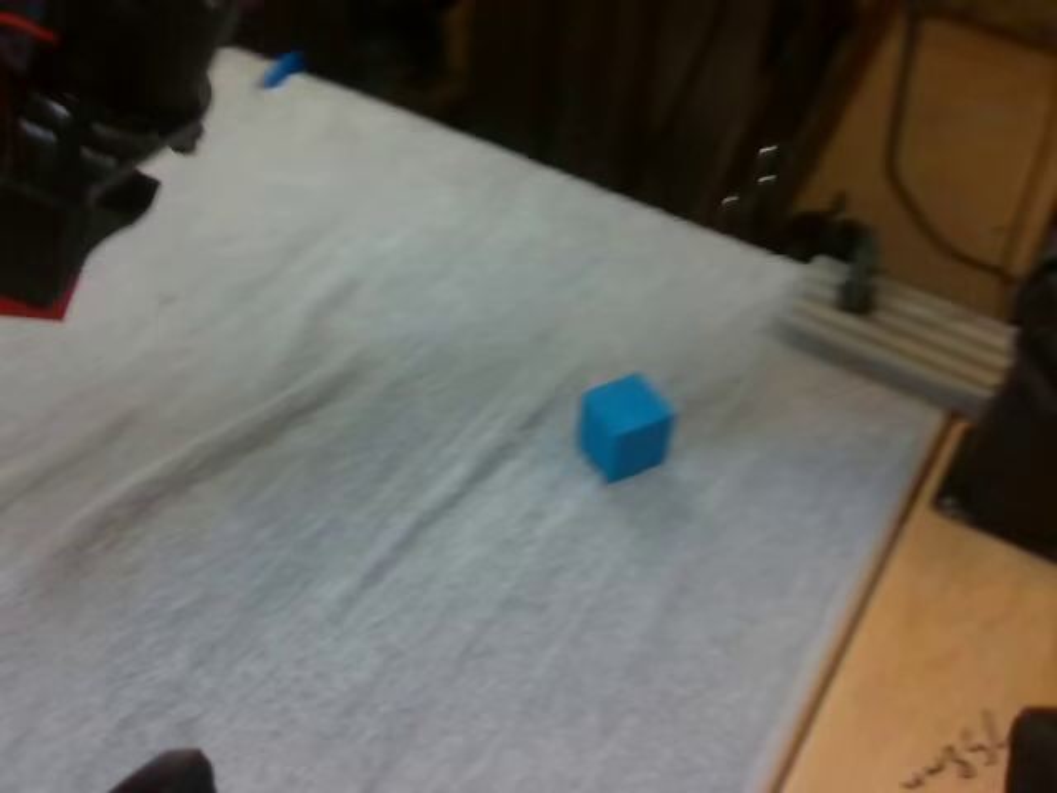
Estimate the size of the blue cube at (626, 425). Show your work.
Real size ≈ 5.5 cm
Edge pixels: (611, 382), (642, 469)
Apparent size = sqrt((642 - 611)^2 + (469 - 382)^2) = 92 px
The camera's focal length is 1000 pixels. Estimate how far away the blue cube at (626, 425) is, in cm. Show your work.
Depth = focal length * real size / apparent size = 1000 * 5.5 / 92 = 59.8 cm
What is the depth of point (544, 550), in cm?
55.7
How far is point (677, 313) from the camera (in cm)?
71.4
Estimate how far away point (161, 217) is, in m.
0.758
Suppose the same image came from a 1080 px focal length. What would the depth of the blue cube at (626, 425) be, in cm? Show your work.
Depth = focal length * real size / apparent size = 1080 * 5.5 / 92 = 64.6 cm
